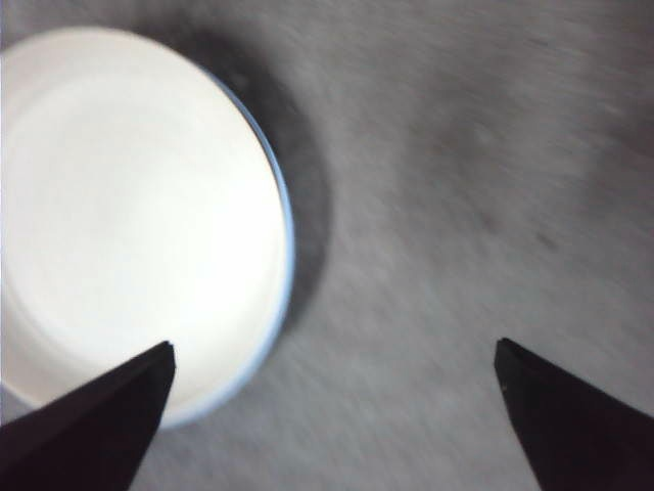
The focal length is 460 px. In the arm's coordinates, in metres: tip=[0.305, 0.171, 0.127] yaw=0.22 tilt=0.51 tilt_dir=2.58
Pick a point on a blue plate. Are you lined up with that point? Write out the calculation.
Blue plate: pixel (287, 247)
Going straight down, the gripper lands at: (414, 303)
Gap right in the image ≈ -0.058 m
Gap up in the image ≈ 0.025 m
Image right, in the arm's axes = (cos(yaw), sin(yaw)) = (cos(0.22), sin(0.22)) = (0.976, 0.218)
Image up, in the arm's axes = (-sin(yaw), cos(yaw)) = (-0.218, 0.976)
Move = gap right × image right + gap up × image up = -0.058 × (0.976, 0.218) + 0.025 × (-0.218, 0.976) = (-0.062, 0.012) m
Goal = tip + move = (0.305, 0.171) + (-0.062, 0.012) = (0.243, 0.183) m
Distance to move = √((-0.062)² + 0.012²) = 0.063 m
Lined up (within 0.02 m)? 0.063 ≥ 0.02, so no
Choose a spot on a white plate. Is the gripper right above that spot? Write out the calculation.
White plate: pixel (134, 226)
Going straight down, the gripper lands at: (414, 303)
Gap right in the image ≈ -0.149 m
Gap up in the image ≈ 0.034 m
Image right, in the arm's axes = (cos(yaw), sin(yaw)) = (cos(0.22), sin(0.22)) = (0.976, 0.218)
Image up, in the arm's axes = (-sin(yaw), cos(yaw)) = (-0.218, 0.976)
Move = gap right × image right + gap up × image up = -0.149 × (0.976, 0.218) + 0.034 × (-0.218, 0.976) = (-0.153, 0.001) m
Goal = tip + move = (0.305, 0.171) + (-0.153, 0.001) = (0.152, 0.172) m
Distance to move = √((-0.153)² + 0.001²) = 0.153 m
Lined up (within 0.02 m)? 0.153 ≥ 0.02, so no
